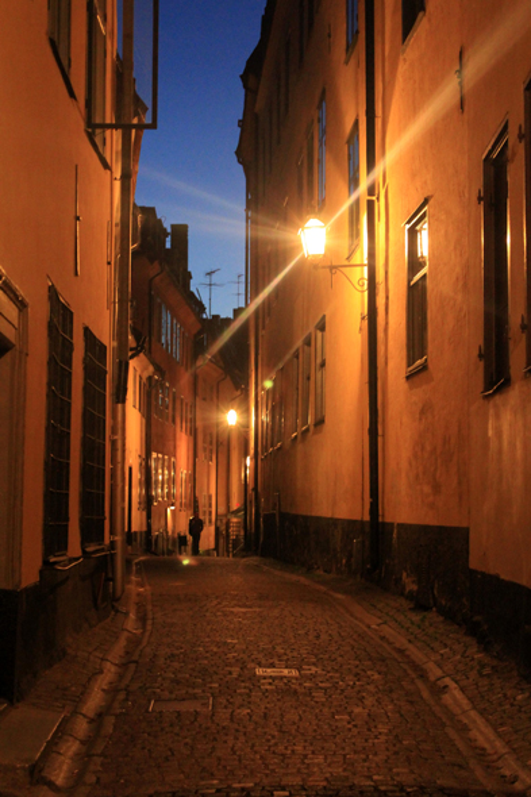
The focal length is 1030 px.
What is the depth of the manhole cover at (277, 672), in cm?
795.7
